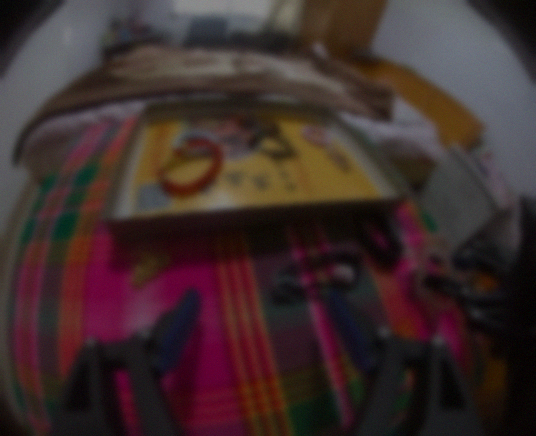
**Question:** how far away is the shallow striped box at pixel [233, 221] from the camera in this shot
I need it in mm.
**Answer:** Roughly 158 millimeters.

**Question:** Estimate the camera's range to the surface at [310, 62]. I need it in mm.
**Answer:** 1292 millimeters from the camera.

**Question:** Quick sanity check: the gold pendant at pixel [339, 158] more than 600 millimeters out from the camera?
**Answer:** no

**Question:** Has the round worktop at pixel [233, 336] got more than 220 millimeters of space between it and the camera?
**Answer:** no

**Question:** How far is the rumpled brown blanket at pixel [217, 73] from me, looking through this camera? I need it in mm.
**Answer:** It's 594 millimeters away.

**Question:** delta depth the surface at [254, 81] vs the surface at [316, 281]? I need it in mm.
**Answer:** About 435 millimeters further away.

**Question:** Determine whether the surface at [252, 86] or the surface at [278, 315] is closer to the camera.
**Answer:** The surface at [278, 315] is closest.

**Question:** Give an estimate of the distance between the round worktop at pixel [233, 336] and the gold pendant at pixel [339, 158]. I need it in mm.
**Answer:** That's roughly 264 millimeters.

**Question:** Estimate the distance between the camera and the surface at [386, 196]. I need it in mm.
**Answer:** About 252 millimeters.

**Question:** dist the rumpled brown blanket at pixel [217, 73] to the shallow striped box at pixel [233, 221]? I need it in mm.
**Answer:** 763 millimeters or so.

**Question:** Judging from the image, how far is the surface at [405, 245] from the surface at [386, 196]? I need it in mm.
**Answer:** approx 79 millimeters

